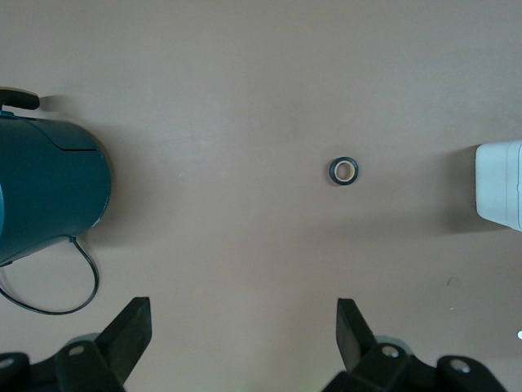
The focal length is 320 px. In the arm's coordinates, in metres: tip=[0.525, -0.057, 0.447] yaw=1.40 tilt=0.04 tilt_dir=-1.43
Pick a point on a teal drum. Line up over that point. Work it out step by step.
Teal drum: at (49, 192)
Going straight down, the gripper lands at: (268, 207)
Gap right in the picture ≈ -0.307 m
Gap up in the picture ≈ 0.049 m
Picture right, in the arm's axes = (cos(yaw), sin(yaw)) = (cos(1.40), sin(1.40)) = (0.170, 0.985)
Picture up, in the arm's axes = (-sin(yaw), cos(yaw)) = (-0.985, 0.170)
Move = gap right · picture right + gap up · picture up = -0.307 · (0.170, 0.985) + 0.049 · (-0.985, 0.170) = (-0.100, -0.294) m
Target = tip + move = (0.525, -0.057) + (-0.100, -0.294) = (0.425, -0.351) m
Distance to move = √((-0.100)² + (-0.294)²) = 0.311 m
Lined up to begin with (within 0.02 m)? 0.311 ≥ 0.02, so no
